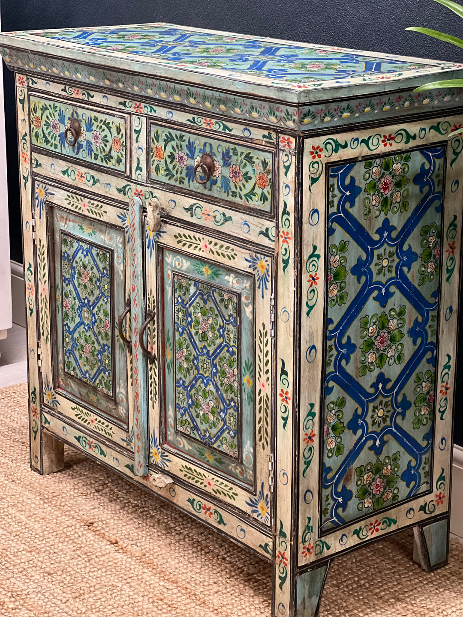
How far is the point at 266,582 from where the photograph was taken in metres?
2.02

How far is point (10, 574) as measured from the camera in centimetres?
204

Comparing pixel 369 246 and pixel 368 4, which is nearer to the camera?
pixel 369 246

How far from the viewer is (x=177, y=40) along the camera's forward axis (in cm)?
214

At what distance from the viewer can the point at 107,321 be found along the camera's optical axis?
2.16 metres

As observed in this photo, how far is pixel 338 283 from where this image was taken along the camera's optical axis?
1702mm

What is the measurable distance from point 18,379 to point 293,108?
76.1 inches

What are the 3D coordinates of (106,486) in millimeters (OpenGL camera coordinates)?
(-343, -489, -2430)

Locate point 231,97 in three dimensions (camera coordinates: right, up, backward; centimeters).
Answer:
(0, 39, -163)

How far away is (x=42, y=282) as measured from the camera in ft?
7.66

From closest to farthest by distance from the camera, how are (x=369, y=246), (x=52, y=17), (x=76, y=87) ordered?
(x=369, y=246) → (x=76, y=87) → (x=52, y=17)

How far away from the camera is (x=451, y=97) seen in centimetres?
172

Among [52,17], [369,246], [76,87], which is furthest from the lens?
[52,17]

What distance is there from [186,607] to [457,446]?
0.79 meters

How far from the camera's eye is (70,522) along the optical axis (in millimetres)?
2254

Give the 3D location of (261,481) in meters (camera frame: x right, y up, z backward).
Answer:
(0.06, -0.36, -1.82)

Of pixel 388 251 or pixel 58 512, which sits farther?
pixel 58 512

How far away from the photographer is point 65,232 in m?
2.23

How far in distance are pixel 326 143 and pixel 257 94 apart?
0.49 ft

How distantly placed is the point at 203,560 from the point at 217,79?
1122mm

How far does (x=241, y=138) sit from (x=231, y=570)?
3.31 feet

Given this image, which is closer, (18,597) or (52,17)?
(18,597)

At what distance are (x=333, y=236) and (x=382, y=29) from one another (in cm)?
72
